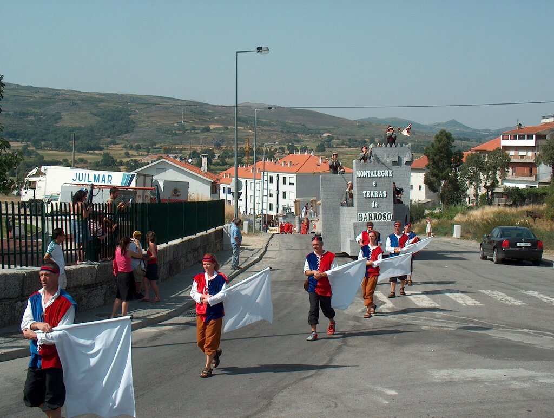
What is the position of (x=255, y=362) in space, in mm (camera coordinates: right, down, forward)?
(-314, 2196, 8500)

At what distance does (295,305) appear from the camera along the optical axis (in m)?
13.9

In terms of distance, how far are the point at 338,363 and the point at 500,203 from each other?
216ft

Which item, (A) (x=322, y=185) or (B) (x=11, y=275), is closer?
(B) (x=11, y=275)

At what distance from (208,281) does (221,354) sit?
5.68ft

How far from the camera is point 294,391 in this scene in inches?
278

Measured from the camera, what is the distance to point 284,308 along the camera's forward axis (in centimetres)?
1348

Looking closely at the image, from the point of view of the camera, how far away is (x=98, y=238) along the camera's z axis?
1301cm

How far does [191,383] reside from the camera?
7.43 meters

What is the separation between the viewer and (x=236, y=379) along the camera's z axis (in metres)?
7.63

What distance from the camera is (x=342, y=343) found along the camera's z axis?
979 centimetres

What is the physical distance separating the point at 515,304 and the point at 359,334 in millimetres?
5288

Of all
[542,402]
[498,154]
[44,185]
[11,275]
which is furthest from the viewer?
[498,154]

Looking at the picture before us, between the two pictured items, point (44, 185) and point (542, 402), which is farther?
point (44, 185)

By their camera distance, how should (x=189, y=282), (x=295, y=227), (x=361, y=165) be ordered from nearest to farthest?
(x=189, y=282) → (x=361, y=165) → (x=295, y=227)

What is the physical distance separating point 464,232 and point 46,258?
38.3 meters

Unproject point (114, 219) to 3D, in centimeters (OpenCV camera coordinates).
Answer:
(-381, 25, 1397)

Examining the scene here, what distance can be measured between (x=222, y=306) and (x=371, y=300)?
5128 millimetres

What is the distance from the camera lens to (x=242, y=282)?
27.8 feet

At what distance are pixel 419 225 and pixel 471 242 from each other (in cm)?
1477

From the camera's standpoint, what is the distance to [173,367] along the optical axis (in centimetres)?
821

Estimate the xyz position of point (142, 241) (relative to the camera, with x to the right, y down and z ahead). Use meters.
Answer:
(-3.66, 0.89, 16.11)

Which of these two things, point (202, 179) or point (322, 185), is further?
point (202, 179)
